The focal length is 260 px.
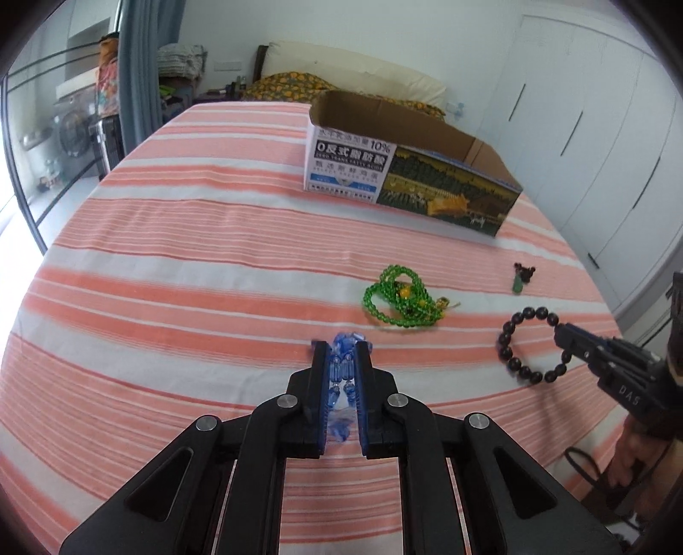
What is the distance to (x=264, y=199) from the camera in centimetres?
26.4

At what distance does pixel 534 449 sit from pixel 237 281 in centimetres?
28.0

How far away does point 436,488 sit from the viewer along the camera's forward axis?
0.141 feet

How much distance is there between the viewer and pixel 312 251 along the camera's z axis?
0.754 feet

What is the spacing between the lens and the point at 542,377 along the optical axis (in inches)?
7.43

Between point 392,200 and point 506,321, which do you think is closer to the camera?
point 506,321

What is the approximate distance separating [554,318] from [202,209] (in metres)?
0.349

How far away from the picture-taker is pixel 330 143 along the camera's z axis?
24.8 cm

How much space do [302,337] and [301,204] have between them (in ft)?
0.515

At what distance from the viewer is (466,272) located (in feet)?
0.861

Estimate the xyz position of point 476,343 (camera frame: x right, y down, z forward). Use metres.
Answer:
(0.119, 0.052, 0.202)

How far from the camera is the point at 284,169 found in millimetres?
316

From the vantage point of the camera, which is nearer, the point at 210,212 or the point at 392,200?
the point at 210,212

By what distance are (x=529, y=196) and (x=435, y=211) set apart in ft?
7.439

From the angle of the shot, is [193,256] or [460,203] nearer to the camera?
[193,256]

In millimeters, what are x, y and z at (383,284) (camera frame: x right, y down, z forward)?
(36, 1, 212)

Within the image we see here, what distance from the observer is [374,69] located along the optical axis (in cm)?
170.3
